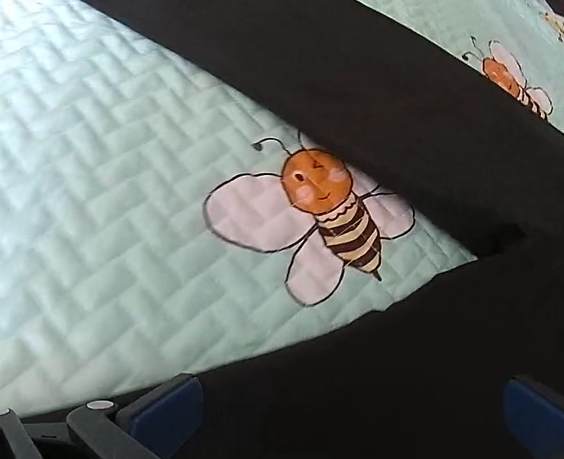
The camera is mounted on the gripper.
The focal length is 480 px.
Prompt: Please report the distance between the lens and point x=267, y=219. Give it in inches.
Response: 10.2

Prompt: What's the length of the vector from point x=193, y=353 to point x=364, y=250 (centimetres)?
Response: 11.8

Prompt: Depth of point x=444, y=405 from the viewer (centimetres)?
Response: 23.8

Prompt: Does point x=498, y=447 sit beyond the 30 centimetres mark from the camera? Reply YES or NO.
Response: NO

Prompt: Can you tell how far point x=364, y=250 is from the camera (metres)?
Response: 0.274

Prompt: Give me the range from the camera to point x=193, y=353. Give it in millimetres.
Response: 206

